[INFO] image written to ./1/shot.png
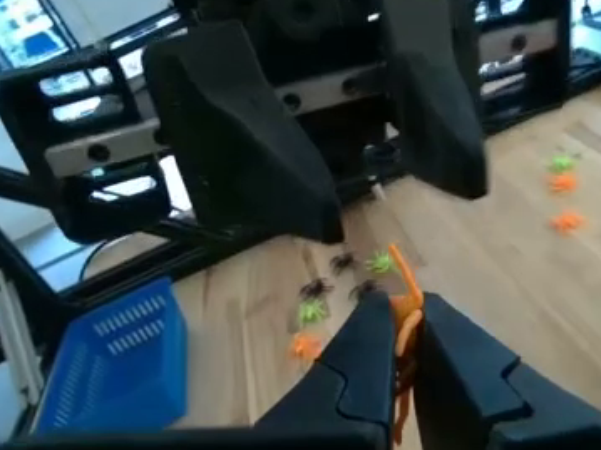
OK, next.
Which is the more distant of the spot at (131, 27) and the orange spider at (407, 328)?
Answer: It's the spot at (131, 27).
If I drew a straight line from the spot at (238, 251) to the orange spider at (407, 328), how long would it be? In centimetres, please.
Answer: Estimated: 58.8 centimetres.
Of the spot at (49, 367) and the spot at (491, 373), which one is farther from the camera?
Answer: The spot at (49, 367), I'd say.
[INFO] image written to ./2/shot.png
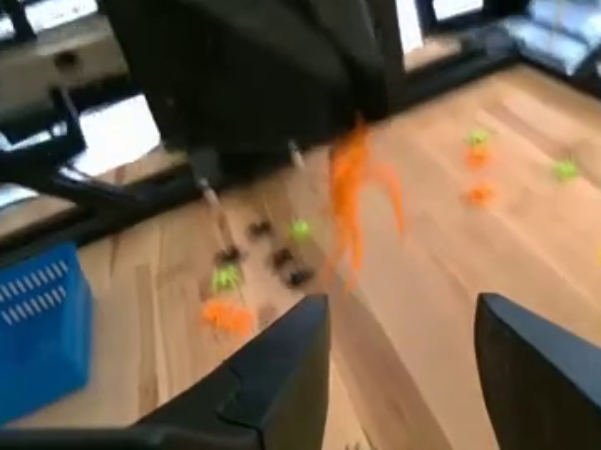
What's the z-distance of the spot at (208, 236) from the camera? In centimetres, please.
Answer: Depth: 58.2 centimetres.
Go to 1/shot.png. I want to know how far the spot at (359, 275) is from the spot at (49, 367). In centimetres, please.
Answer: It comes to 36.7 centimetres.
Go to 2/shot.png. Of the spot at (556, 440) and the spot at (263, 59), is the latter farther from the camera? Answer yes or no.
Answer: yes
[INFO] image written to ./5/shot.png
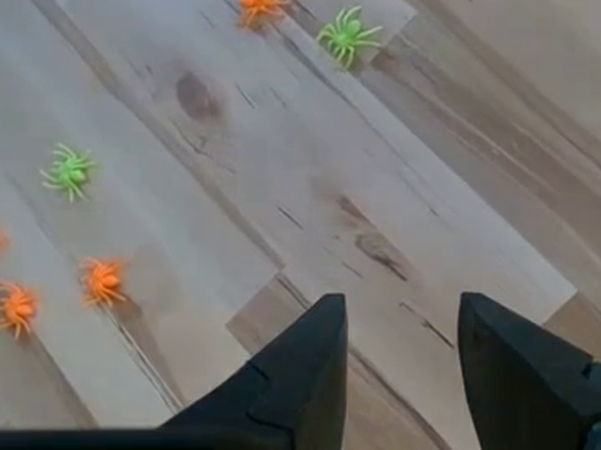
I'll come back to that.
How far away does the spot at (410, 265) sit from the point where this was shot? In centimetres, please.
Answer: Approximately 24.8 centimetres.
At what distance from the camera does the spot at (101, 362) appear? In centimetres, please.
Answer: The spot at (101, 362) sits about 30.0 centimetres away.
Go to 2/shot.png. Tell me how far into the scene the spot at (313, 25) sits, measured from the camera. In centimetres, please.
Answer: The depth is 10.2 centimetres.
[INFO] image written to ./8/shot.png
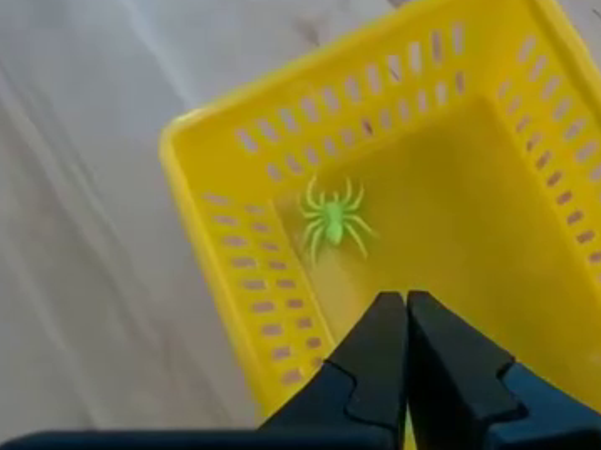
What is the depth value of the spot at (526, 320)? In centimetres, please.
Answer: Its depth is about 17.4 centimetres.
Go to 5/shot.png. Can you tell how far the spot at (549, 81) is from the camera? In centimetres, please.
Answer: 23.4 centimetres from the camera.
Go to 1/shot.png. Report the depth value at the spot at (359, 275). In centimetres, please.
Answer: I'd say 53.2 centimetres.
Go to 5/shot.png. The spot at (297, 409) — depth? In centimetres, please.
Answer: Roughly 6.2 centimetres from the viewpoint.
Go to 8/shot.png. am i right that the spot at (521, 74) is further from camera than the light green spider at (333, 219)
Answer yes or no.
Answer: no
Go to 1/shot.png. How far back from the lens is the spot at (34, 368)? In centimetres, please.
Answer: Depth: 61.0 centimetres.
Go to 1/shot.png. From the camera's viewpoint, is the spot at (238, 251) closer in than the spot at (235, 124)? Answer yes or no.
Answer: no
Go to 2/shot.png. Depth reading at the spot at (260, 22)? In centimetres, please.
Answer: About 10.5 centimetres from the camera.
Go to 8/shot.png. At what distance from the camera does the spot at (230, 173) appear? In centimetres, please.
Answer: The spot at (230, 173) sits about 16.8 centimetres away.
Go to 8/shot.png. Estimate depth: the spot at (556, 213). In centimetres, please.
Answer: The camera is 17.2 centimetres from the spot at (556, 213).
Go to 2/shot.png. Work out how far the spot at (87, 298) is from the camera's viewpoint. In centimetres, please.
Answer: I'd say 54.0 centimetres.
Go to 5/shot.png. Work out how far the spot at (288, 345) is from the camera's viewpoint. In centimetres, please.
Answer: Its depth is about 8.0 centimetres.
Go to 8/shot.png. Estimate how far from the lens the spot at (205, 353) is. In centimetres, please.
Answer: Around 20.0 centimetres.
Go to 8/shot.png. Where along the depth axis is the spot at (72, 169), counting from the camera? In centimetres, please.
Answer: That's 22.4 centimetres.
